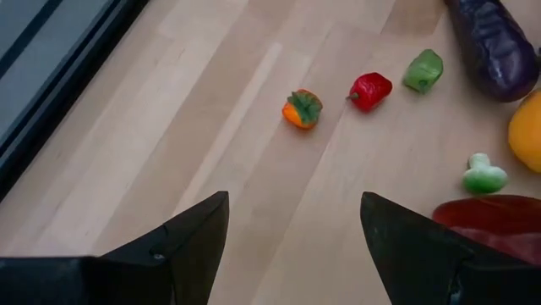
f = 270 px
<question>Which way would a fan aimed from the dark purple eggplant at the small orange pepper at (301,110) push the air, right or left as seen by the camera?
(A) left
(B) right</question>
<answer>A</answer>
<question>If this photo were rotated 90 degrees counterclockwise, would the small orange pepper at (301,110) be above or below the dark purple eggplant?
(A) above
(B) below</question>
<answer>B</answer>
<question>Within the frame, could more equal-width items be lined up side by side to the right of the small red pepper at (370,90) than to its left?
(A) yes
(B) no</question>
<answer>B</answer>
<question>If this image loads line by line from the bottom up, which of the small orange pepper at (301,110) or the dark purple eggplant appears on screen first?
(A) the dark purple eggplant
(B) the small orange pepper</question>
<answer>B</answer>
